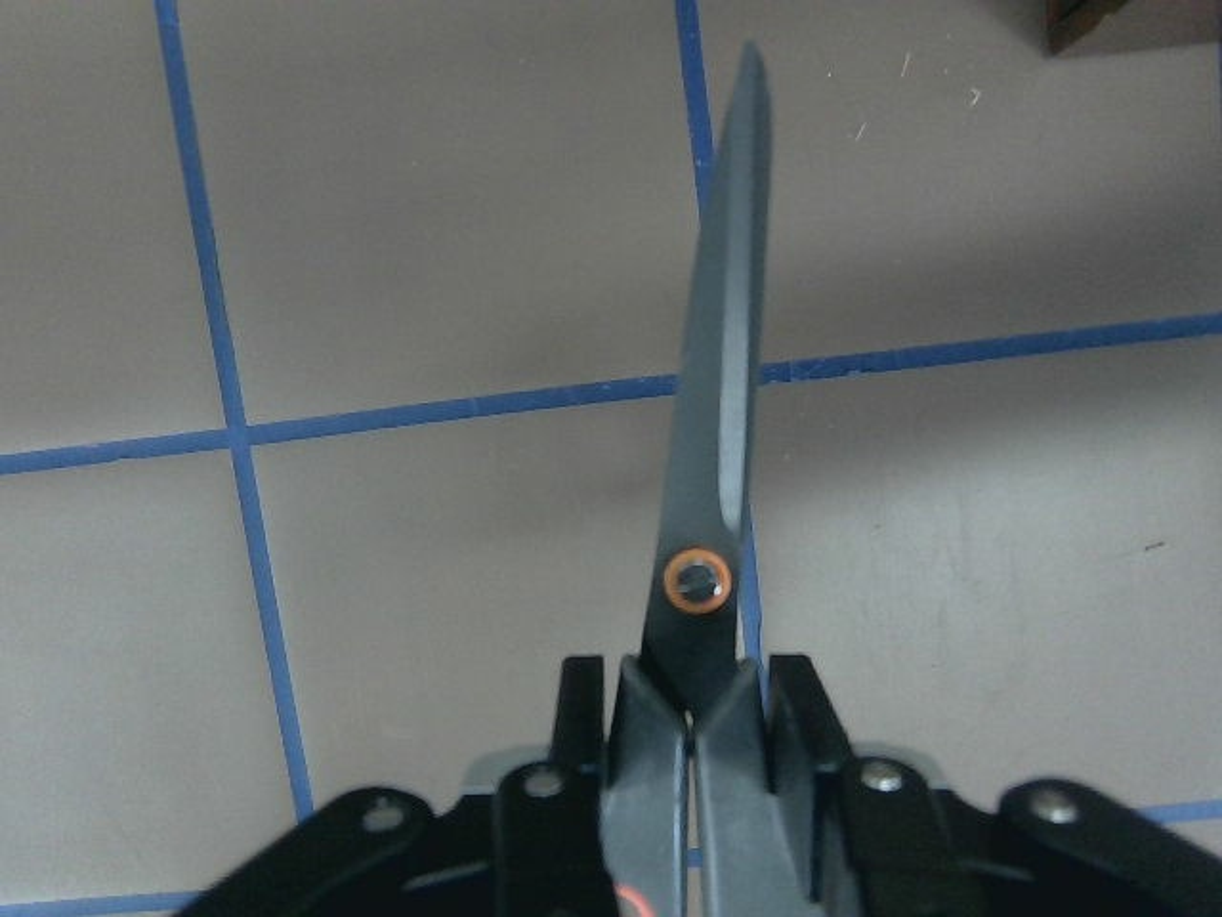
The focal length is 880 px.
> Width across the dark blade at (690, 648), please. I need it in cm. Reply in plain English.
I'd estimate 1.2 cm.
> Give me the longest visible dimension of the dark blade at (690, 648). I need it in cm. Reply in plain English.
I make the dark blade at (690, 648) about 9.6 cm.
